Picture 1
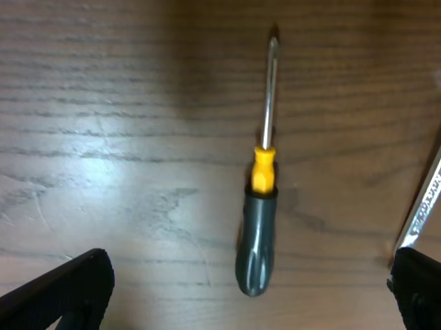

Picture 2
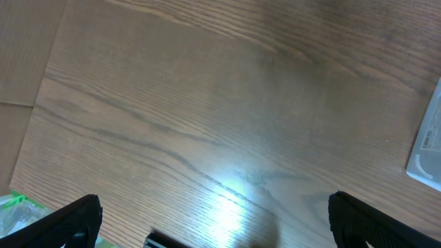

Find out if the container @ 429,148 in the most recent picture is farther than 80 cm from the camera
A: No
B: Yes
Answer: A
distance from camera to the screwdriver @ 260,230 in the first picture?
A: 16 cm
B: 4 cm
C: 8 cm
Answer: A
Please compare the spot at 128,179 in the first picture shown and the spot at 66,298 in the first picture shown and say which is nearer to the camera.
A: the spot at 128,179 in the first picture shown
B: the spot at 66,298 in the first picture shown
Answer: B
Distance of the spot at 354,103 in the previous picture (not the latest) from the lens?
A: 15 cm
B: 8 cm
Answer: A
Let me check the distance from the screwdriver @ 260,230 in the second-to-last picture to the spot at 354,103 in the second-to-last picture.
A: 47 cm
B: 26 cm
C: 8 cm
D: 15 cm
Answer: C
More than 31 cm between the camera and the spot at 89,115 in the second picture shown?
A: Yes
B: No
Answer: A
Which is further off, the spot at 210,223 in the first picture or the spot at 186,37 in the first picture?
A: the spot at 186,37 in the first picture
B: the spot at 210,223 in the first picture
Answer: B
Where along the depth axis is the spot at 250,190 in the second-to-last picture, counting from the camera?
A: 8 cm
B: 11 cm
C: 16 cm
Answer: C
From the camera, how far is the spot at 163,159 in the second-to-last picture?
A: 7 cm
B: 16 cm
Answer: B
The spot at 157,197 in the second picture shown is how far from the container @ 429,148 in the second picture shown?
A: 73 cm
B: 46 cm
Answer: B
